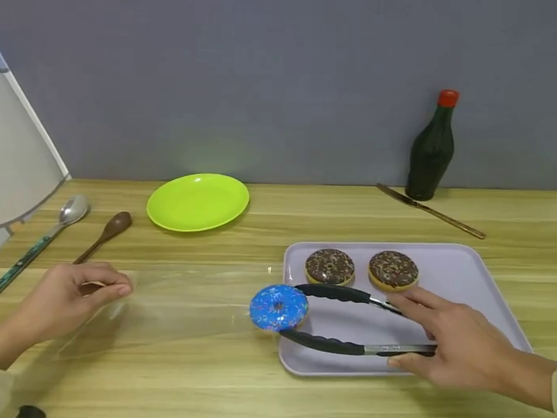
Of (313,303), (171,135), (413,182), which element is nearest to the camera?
(313,303)

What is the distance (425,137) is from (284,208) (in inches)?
11.28

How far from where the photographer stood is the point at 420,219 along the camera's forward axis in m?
0.62

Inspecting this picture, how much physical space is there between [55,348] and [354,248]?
1.332 feet

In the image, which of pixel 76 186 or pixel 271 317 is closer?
pixel 271 317

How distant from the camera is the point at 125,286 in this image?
445 mm

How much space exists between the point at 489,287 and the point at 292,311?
0.943 ft

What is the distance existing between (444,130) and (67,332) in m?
0.60

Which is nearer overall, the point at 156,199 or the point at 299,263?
the point at 299,263

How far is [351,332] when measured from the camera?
454 millimetres

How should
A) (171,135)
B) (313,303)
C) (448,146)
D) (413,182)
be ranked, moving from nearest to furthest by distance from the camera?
1. (313,303)
2. (448,146)
3. (413,182)
4. (171,135)

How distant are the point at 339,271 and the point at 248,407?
0.664 ft

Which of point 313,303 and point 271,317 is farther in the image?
point 313,303

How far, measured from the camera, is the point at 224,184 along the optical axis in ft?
2.09

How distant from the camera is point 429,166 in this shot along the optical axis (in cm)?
62.0

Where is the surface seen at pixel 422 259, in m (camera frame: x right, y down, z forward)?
(0.220, 0.086, 0.536)

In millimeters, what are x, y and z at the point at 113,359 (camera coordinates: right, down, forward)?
(-186, 188, 446)

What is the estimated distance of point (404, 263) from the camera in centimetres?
50.2

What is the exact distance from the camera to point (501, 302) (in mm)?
467

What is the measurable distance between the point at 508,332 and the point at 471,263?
117mm

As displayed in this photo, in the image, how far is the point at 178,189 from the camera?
63.1cm

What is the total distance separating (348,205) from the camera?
652mm

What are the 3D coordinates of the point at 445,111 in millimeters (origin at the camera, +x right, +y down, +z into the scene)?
(276, -178, 557)
